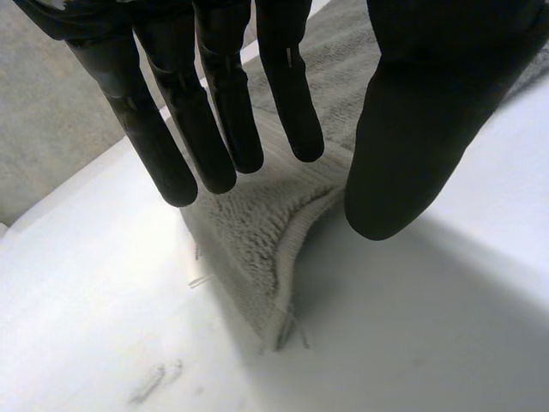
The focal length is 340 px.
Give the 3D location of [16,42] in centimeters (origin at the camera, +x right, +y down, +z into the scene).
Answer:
(-39.5, -25.4, 51.1)

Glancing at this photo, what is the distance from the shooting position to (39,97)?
0.55m

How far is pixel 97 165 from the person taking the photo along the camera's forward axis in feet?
1.71

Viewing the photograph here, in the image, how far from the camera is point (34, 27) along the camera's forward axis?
513 millimetres

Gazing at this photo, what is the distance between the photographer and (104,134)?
604 mm

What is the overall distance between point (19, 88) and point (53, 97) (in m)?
0.05

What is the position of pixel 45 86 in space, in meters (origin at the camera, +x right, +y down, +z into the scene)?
(-0.376, -0.200, 0.544)

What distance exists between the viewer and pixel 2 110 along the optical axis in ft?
1.75

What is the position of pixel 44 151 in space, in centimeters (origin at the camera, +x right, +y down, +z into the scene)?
(-40.1, -10.0, 57.8)

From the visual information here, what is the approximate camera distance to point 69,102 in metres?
0.57

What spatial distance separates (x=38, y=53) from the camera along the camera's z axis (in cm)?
52.5

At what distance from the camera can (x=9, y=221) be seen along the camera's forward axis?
59.2cm

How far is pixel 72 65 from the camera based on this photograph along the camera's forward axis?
21.58 inches
